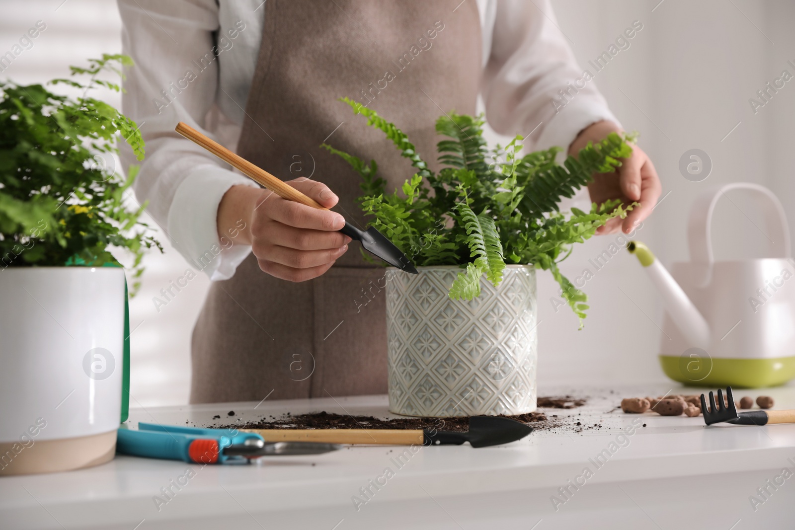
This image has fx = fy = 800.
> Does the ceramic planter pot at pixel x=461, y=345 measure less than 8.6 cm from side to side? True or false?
False
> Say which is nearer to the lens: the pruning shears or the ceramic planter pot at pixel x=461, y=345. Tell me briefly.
Closer: the pruning shears
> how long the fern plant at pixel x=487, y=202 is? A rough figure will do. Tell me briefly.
Maybe 30 cm.
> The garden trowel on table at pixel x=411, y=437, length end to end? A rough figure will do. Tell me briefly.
Roughly 22 cm.
